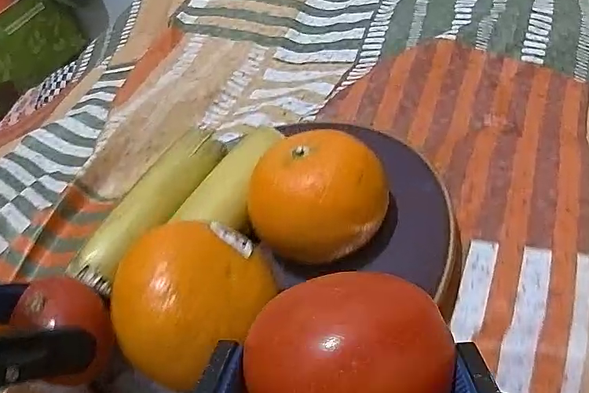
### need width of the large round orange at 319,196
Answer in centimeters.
Best guess: 6.2 centimeters.

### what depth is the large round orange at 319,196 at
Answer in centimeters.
Looks like 19.6 centimeters.

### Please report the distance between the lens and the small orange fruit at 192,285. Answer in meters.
Roughly 0.161 meters from the viewpoint.

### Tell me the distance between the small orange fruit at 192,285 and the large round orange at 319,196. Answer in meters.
Somewhere around 0.064 meters.

